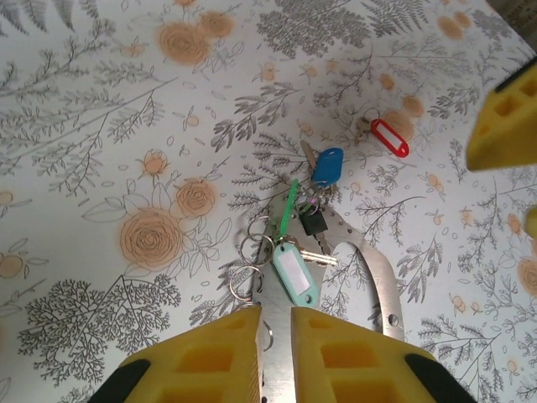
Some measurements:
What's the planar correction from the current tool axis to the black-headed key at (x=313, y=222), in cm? 3.1 cm to the right, 5.5 cm down
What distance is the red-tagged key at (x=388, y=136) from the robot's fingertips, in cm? 27.3 cm
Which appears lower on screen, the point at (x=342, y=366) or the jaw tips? the point at (x=342, y=366)
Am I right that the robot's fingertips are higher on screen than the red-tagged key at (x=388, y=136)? no
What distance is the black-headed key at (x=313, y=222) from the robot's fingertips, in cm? 16.8 cm
